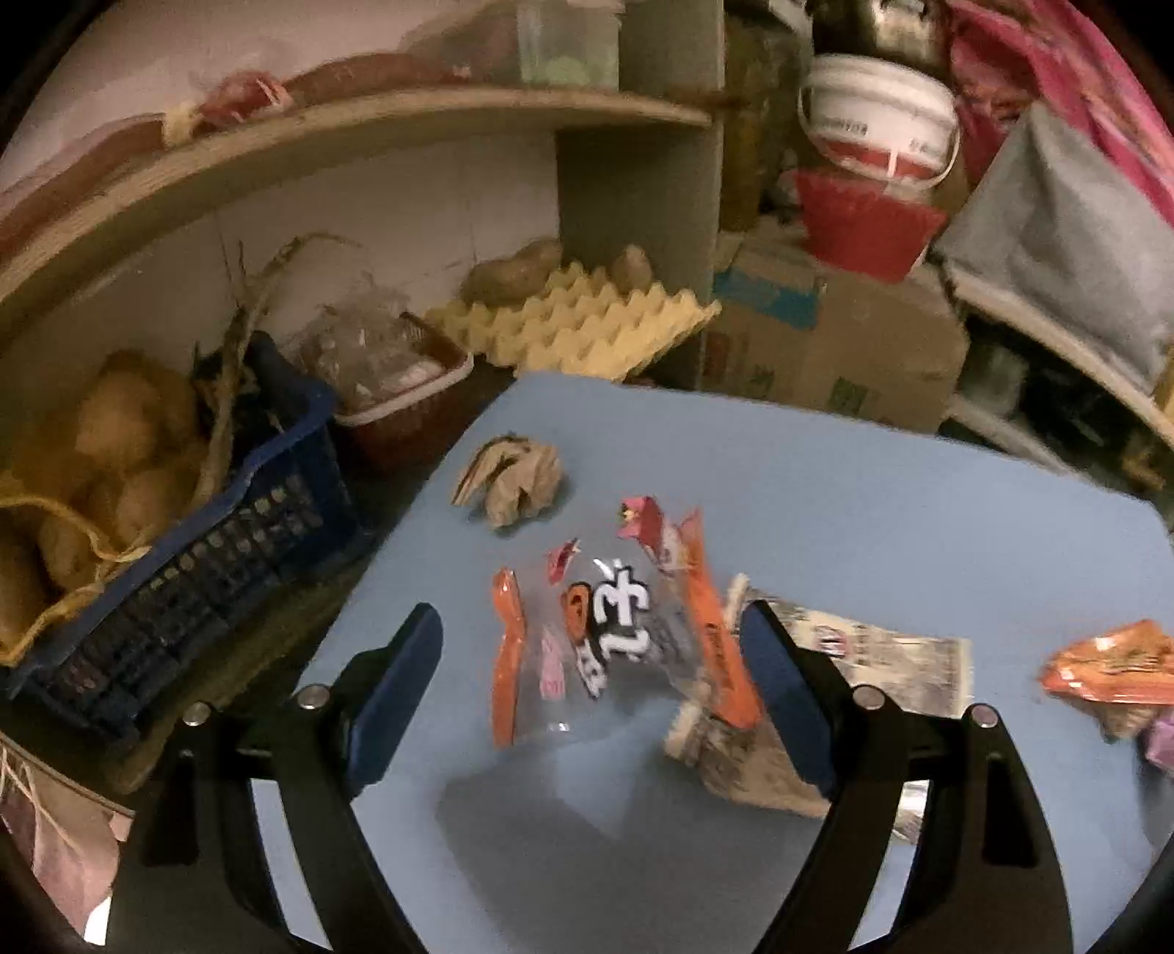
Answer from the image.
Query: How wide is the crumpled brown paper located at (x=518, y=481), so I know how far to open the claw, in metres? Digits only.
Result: 0.045
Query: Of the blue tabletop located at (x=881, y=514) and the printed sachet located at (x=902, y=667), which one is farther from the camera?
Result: blue tabletop
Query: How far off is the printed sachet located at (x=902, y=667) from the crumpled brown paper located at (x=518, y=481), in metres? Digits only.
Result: 0.187
